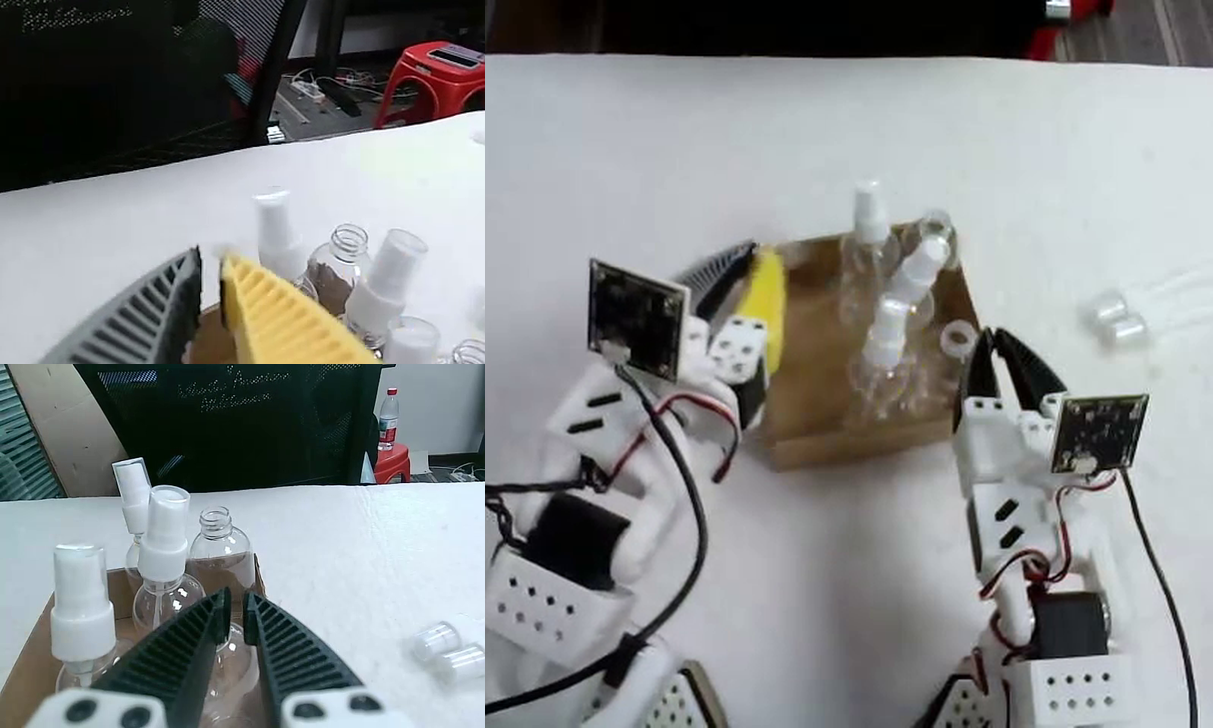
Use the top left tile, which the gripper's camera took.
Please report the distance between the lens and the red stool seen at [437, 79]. about 166.9 cm
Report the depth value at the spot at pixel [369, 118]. about 207.4 cm
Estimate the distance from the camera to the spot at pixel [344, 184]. about 50.5 cm
